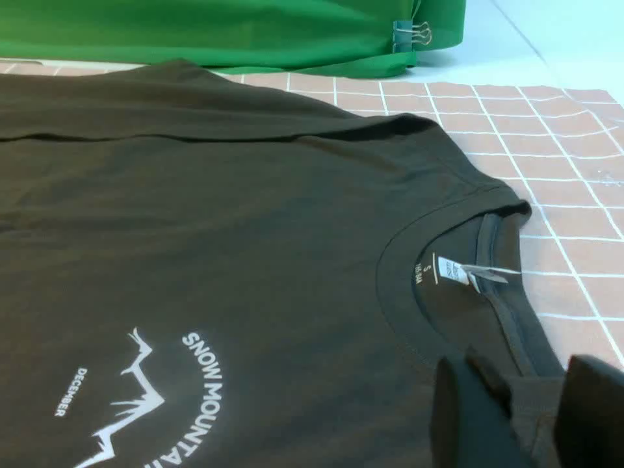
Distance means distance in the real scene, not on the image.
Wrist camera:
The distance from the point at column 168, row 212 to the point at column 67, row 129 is 153 mm.
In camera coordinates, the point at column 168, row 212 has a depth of 409 mm.
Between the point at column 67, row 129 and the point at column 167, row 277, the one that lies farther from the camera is the point at column 67, row 129.
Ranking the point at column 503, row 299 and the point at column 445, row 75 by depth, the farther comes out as the point at column 445, row 75.
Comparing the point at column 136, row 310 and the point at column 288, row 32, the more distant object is the point at column 288, row 32.
